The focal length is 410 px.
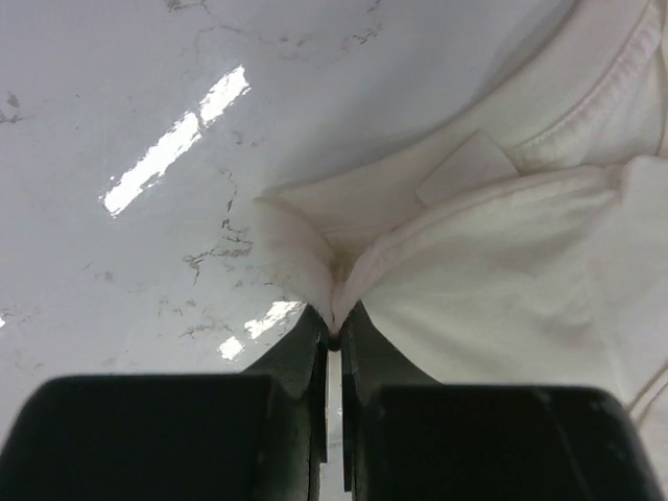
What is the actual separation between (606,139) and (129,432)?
0.544 ft

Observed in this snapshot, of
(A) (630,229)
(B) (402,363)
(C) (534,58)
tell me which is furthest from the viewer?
(A) (630,229)

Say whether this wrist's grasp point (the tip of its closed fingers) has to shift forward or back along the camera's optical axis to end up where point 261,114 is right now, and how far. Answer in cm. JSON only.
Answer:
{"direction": "back", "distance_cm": 1.9}

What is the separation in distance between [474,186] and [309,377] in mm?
97

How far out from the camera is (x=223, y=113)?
0.423 ft

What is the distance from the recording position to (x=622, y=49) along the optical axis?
0.432 feet

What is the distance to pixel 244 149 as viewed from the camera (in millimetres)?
134

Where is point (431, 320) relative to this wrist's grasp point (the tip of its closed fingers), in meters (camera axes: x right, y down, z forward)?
(0.038, 0.008, 0.012)

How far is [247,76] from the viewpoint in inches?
4.95

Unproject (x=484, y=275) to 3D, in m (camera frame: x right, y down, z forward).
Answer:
(0.054, 0.009, 0.153)

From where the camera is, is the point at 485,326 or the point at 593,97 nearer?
the point at 593,97

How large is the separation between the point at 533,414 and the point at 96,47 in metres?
0.143

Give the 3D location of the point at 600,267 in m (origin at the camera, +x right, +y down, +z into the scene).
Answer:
(0.103, 0.006, 0.160)

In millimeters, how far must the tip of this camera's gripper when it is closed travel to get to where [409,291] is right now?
29

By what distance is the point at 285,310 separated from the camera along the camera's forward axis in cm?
15.7

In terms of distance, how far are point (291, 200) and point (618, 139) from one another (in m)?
0.118

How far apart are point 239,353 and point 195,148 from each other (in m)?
0.080

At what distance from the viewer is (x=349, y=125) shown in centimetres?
13.4

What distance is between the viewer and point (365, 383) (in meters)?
0.072

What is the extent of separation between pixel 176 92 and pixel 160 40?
15 mm

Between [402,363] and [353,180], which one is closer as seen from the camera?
[402,363]

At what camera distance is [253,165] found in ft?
0.446

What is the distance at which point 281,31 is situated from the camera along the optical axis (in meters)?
0.122

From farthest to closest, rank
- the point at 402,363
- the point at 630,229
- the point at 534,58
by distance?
the point at 630,229 > the point at 534,58 > the point at 402,363

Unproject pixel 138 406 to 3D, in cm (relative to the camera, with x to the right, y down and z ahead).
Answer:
(-1.7, 1.3, 3.4)

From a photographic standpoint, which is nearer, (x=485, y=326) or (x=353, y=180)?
(x=353, y=180)

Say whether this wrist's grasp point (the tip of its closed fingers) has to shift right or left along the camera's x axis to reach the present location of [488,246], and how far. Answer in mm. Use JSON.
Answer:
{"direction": "right", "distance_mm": 56}
